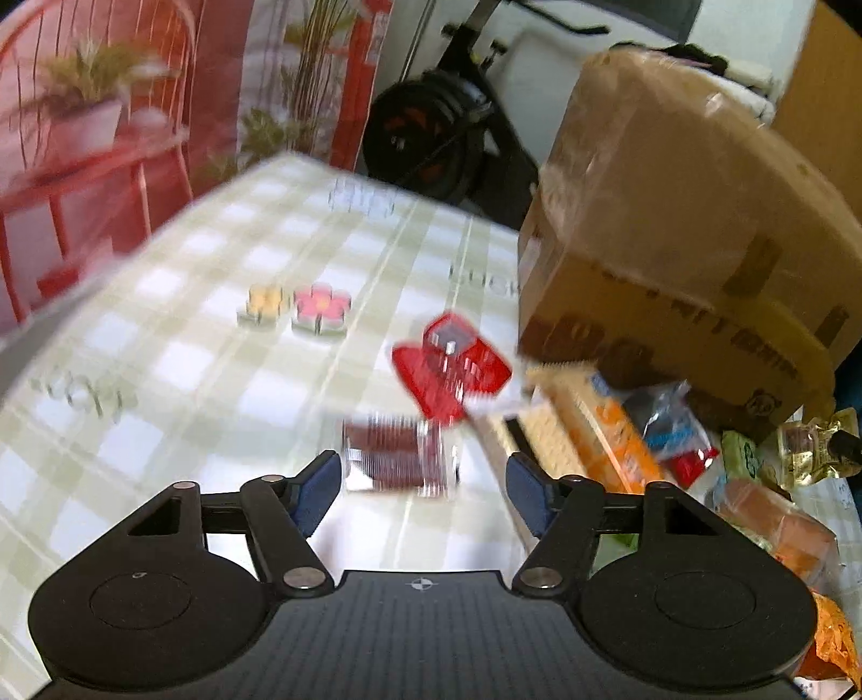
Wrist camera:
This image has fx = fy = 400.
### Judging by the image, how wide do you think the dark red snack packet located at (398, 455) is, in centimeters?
Looks like 6 cm.

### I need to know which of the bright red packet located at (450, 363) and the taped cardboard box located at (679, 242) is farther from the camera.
Probably the bright red packet.

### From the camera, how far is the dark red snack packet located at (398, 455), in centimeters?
23 cm, roughly.

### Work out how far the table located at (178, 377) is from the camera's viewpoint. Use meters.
It's about 0.22 m away.

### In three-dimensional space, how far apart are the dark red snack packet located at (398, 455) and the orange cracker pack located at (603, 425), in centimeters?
roughly 13 cm

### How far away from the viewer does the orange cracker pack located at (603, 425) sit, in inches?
Maybe 9 in.

